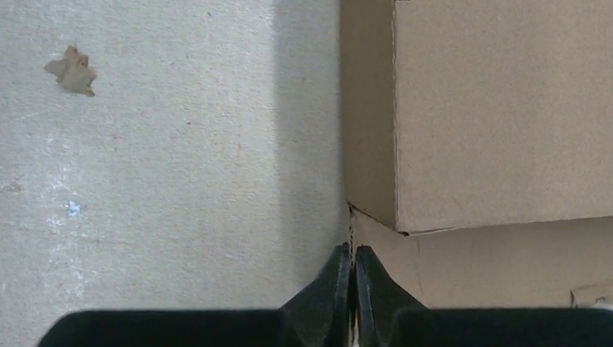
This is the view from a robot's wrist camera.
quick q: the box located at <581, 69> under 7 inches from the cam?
Yes.
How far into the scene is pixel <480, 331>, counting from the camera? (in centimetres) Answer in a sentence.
The range from the camera to pixel <480, 331> is 3.2 centimetres.
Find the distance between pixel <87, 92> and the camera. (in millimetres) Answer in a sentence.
Relative to the camera, pixel <87, 92> sits at a depth of 160 millimetres.
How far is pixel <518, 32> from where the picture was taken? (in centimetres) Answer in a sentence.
Relative to the camera, pixel <518, 32> sits at a depth of 11.5 centimetres.
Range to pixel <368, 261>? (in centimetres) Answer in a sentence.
From the lens, pixel <368, 261> is about 12.1 centimetres away.
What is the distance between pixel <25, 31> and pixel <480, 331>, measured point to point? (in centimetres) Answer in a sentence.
The 3D distance between pixel <25, 31> and pixel <480, 331> comes to 17.4 centimetres.
